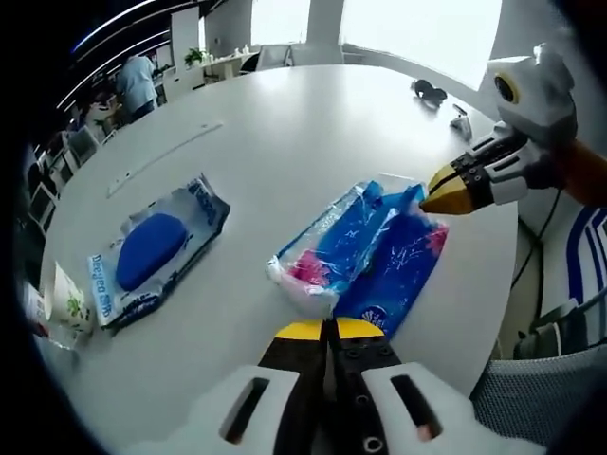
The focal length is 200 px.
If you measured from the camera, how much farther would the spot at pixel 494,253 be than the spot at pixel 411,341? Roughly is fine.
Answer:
6 cm
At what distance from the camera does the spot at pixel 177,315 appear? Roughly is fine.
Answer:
14 cm
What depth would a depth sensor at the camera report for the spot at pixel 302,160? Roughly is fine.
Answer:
27 cm
